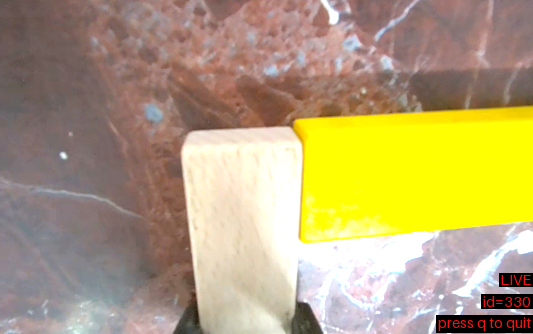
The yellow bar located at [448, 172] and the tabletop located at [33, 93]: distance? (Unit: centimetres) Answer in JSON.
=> {"value_cm": 10.8}
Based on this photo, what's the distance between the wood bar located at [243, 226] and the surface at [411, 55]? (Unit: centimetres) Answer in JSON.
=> {"value_cm": 6.3}
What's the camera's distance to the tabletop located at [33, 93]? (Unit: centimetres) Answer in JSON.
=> {"value_cm": 6.3}
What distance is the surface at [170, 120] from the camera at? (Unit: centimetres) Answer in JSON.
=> {"value_cm": 7.1}
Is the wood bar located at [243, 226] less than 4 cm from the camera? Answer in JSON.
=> {"value": false}
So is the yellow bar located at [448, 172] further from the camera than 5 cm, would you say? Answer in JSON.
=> {"value": true}
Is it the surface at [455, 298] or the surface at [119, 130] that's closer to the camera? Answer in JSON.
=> {"value": "surface at [119, 130]"}
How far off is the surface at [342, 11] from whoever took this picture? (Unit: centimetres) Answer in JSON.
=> {"value_cm": 6.9}
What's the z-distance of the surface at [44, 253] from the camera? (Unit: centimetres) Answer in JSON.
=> {"value_cm": 7.8}
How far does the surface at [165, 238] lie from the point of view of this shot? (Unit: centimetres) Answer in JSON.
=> {"value_cm": 8.4}
